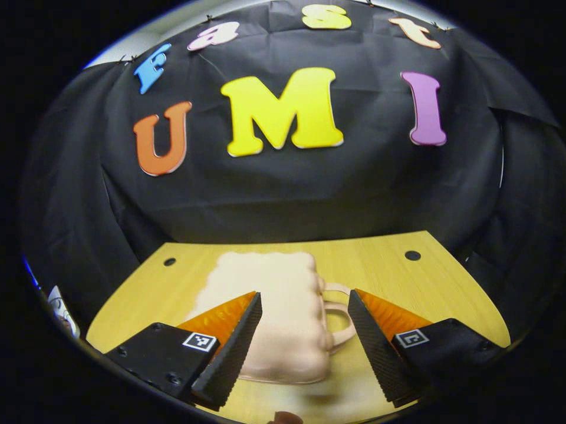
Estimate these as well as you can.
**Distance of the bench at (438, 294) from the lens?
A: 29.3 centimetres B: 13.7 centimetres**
A

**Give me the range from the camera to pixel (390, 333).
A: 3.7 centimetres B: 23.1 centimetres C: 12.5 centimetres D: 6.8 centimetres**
D

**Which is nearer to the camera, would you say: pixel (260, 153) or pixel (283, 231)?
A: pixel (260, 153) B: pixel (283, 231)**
A

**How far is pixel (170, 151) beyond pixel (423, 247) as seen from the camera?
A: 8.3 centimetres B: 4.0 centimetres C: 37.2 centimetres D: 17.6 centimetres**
A

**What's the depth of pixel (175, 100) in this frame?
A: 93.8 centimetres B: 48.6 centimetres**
B

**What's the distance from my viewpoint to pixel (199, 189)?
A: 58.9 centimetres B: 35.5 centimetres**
A

